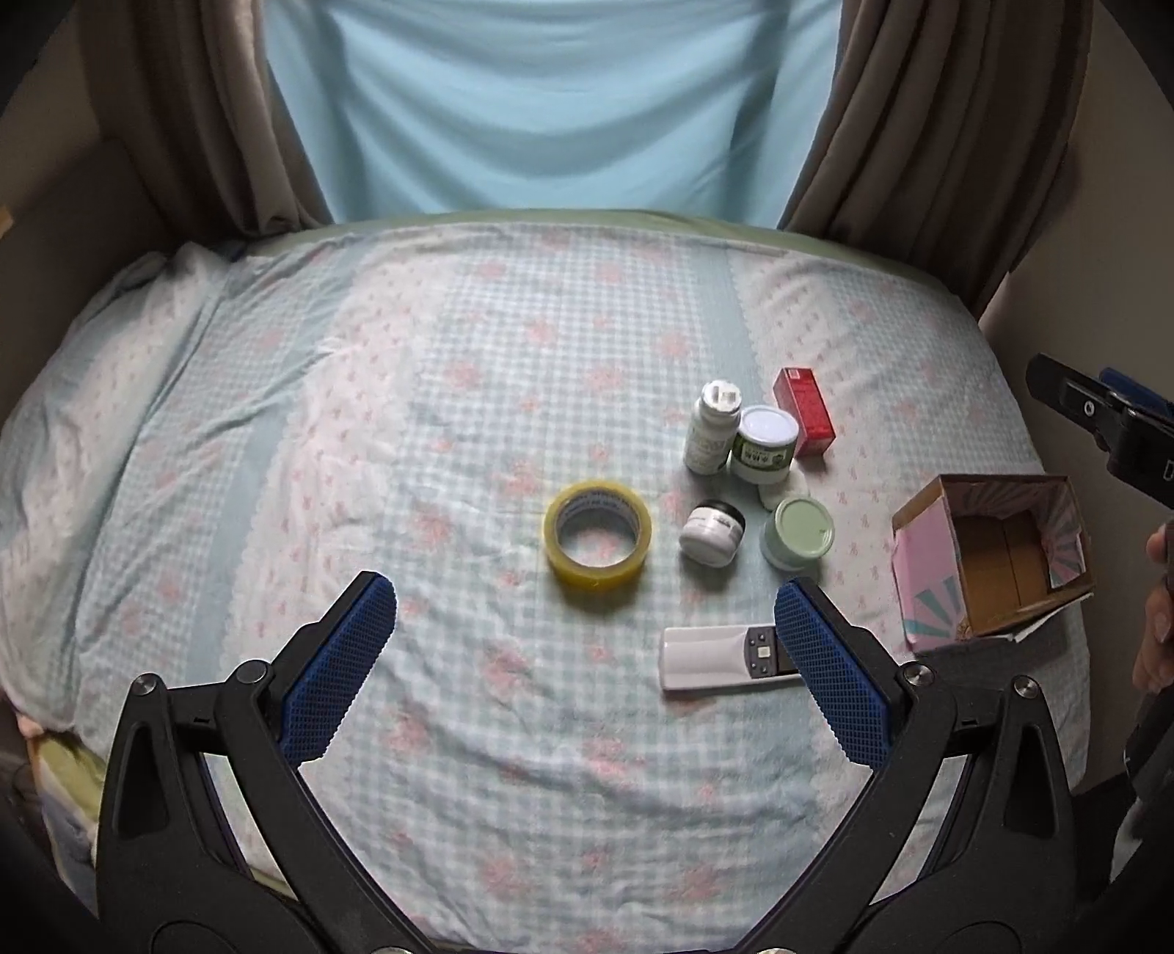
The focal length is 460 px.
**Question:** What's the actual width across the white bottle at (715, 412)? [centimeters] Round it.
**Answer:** Around 5 cm, I'd say.

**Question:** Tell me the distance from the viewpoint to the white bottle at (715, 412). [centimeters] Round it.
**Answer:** Depth: 40 cm.

